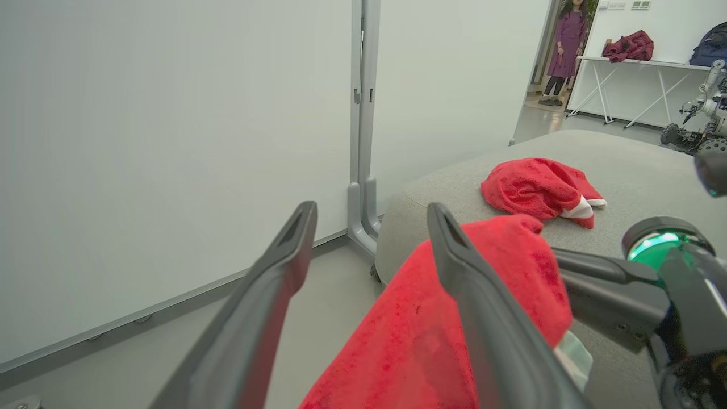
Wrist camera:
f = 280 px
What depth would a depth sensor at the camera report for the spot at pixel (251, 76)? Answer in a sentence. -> It's 547mm away.
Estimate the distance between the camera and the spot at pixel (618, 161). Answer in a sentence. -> The camera is 712mm from the spot at pixel (618, 161).
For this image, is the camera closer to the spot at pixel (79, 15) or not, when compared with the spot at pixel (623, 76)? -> yep
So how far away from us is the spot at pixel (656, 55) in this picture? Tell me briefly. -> Roughly 2823mm.
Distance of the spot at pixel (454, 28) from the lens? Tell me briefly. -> Around 854mm.
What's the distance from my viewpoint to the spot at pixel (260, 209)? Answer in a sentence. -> That's 668mm.
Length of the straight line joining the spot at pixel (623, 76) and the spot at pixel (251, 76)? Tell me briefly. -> Close to 4278mm.
